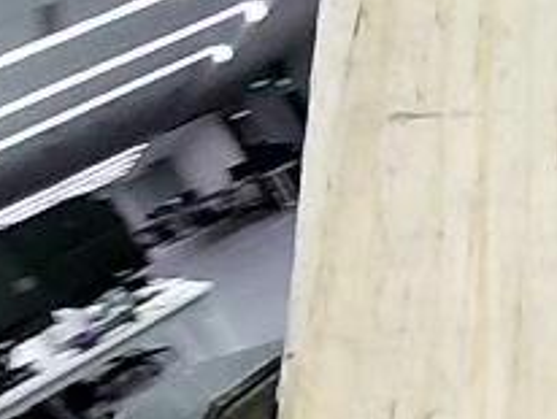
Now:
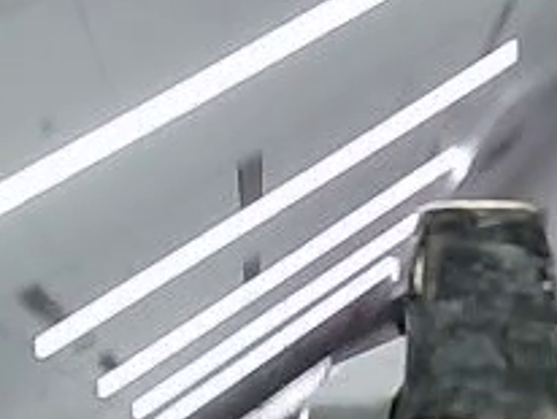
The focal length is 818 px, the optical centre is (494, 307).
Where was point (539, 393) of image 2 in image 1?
on the gripper
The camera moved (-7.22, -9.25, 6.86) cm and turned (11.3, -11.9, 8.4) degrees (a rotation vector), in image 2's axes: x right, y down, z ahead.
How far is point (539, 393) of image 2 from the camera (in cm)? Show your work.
In image 1: it moves with the camera, so can't triangulate
Depth by eye ≈ 6.9 cm
